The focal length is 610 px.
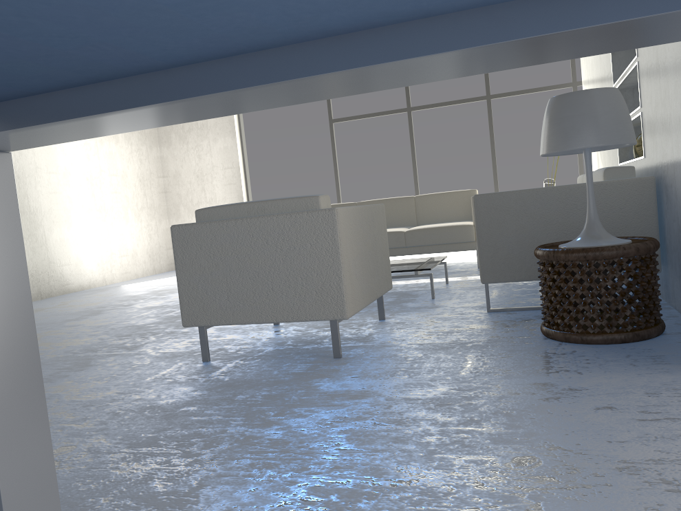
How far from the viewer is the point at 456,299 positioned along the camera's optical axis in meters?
3.54

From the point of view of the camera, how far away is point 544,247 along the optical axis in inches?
93.3

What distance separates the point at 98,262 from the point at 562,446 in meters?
6.64

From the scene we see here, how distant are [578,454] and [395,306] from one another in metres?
2.22

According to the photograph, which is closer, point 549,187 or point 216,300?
point 216,300

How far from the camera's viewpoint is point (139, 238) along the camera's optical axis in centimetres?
789

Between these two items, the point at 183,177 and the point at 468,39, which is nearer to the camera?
the point at 468,39

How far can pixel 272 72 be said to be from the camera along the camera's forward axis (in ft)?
2.10

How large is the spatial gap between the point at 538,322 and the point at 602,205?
0.63 m

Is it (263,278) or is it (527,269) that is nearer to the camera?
(263,278)

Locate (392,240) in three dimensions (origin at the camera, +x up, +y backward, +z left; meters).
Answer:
(0.13, -5.14, -0.44)

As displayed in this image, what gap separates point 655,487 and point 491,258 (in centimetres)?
187

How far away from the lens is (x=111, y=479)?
146 cm

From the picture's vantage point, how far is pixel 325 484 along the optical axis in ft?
4.29

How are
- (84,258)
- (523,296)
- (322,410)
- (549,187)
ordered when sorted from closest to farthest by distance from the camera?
(322,410) < (549,187) < (523,296) < (84,258)

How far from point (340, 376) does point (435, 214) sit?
12.0 ft

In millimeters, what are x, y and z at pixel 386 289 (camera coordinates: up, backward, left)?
(-168, -2987, -224)

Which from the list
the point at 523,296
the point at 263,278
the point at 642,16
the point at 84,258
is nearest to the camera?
the point at 642,16

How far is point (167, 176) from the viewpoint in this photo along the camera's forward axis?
8450 millimetres

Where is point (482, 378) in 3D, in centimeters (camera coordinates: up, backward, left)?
(-39, -195, -45)

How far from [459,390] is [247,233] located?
1081 millimetres

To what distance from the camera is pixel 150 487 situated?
1388mm

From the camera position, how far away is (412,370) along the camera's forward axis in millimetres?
2134
